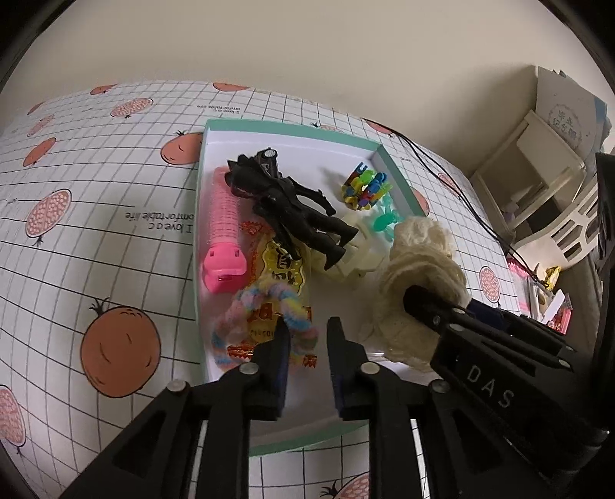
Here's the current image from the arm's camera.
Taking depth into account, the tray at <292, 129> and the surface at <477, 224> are 367 millimeters apart.
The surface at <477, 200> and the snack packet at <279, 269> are 508 millimeters apart.
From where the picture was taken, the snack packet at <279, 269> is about 151 millimeters away.
